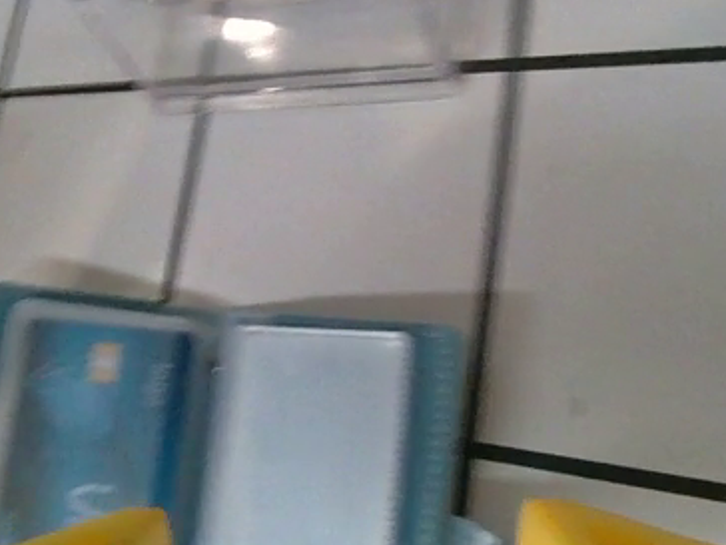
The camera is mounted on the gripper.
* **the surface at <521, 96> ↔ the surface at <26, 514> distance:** 177 mm
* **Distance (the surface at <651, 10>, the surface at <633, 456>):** 107 mm
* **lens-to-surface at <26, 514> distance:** 217 mm
